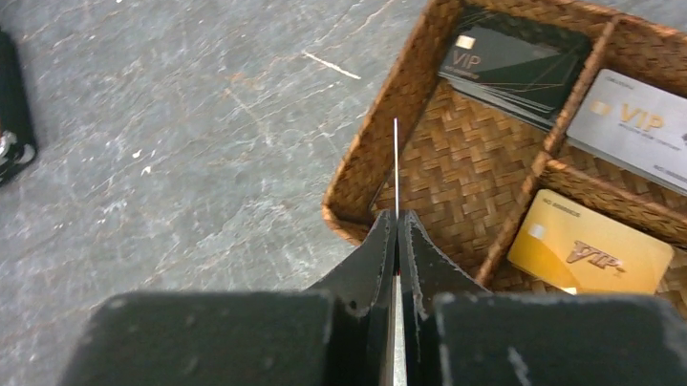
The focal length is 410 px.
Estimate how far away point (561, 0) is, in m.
0.242
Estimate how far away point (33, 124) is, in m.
0.484
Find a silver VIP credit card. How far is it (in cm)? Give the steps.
Pixel: (661, 135)
Opposite edges: (632, 171), (667, 92)
Size in the image = √((667 − 632)² + (171 − 92)²) = 86 px
Physical size ≈ 5.7 cm
Distance from the camera = focal length × physical size / size in the image = 410 × 5.7 / 86 = 27.2 cm
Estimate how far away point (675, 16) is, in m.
0.294
